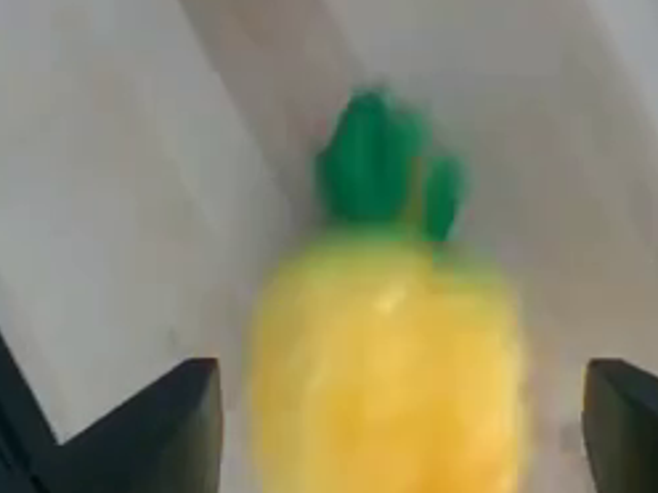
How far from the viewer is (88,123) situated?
0.180 m

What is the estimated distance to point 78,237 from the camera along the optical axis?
183mm

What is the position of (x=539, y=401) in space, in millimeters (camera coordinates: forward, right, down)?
(171, 42, 31)

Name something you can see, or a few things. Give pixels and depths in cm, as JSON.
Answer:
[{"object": "small pineapple", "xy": [388, 390], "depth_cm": 13.6}]

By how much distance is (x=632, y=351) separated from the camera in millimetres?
167

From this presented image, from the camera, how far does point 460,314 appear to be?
138mm

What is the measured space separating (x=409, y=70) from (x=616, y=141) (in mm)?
42

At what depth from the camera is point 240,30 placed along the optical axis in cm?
17.3

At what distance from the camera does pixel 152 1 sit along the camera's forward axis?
0.176 m

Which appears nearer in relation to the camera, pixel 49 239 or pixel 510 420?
pixel 510 420

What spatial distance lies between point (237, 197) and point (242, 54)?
2.9cm

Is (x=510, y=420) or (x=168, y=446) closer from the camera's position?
(x=168, y=446)

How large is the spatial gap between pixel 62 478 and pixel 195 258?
0.109 metres

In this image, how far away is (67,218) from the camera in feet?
0.601

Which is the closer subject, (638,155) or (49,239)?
(638,155)

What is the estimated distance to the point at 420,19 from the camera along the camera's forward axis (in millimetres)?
167

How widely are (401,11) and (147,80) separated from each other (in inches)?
2.10

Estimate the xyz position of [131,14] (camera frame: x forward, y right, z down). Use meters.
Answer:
(0.177, -0.040, -0.047)
